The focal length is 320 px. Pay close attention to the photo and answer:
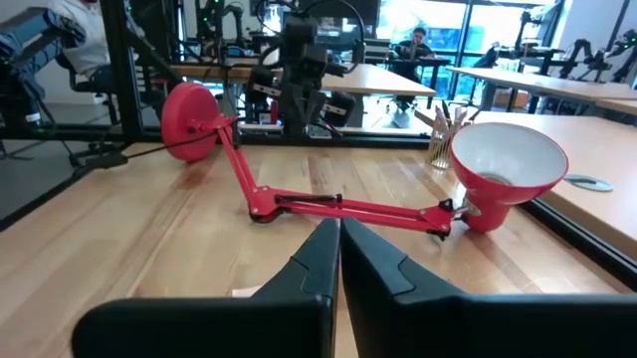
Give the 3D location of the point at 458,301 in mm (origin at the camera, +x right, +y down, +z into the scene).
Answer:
(18, 15, 41)

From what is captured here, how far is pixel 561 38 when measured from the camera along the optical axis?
335.5 cm

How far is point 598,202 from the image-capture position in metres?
0.518

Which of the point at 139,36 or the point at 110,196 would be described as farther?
the point at 139,36

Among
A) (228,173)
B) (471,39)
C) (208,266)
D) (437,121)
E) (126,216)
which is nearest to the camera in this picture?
(208,266)

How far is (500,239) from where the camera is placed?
42.7 centimetres

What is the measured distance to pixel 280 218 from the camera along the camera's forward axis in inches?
17.67

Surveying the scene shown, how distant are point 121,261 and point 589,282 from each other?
0.516 metres

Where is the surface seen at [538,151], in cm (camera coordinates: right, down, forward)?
(25.7, -3.3, 37.3)

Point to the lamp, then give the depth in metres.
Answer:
[338,207], 0.429 metres

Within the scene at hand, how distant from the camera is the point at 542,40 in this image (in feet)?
11.555

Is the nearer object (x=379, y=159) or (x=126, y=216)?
(x=126, y=216)

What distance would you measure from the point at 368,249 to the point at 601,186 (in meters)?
0.701

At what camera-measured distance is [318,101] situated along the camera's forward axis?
1.799ft

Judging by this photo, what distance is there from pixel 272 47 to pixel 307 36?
65mm

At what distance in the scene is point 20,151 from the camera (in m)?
0.634

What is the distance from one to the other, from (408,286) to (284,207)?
1.232 feet

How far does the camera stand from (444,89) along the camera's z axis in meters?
3.744
